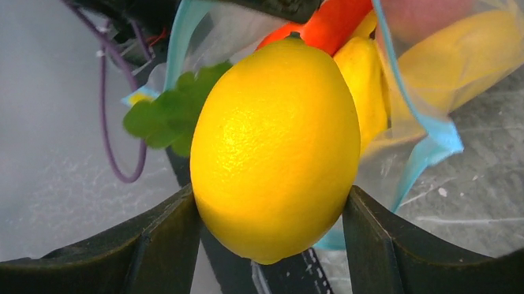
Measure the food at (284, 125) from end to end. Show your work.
Physical span ≈ 7.8 cm
Opposite edges: (235, 252), (315, 48)
Apparent span = √((315 - 235)² + (252 - 48)²) = 219 px
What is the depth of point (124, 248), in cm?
7.6
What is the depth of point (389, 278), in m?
0.081
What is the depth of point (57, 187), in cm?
47.5
